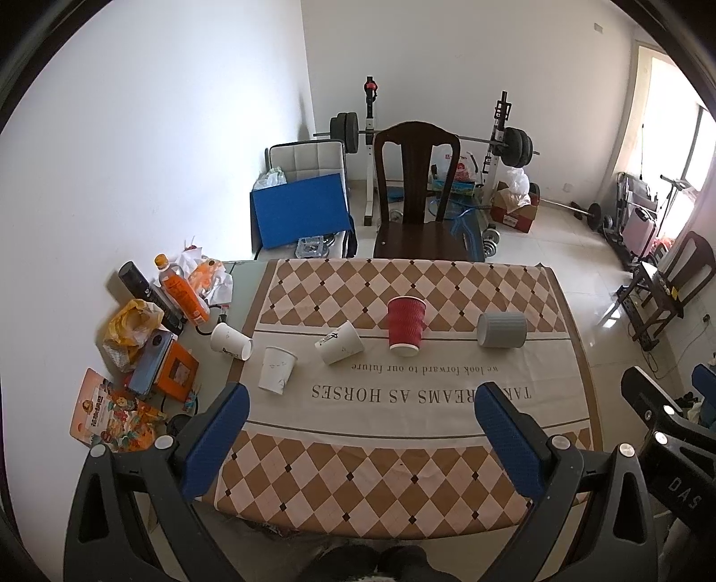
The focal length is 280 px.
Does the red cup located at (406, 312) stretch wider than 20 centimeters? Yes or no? No
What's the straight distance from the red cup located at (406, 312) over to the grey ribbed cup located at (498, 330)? About 21 centimeters
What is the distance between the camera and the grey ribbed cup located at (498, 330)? About 55 centimeters
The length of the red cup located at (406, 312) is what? About 13 centimeters
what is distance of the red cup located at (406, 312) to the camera About 59 centimeters
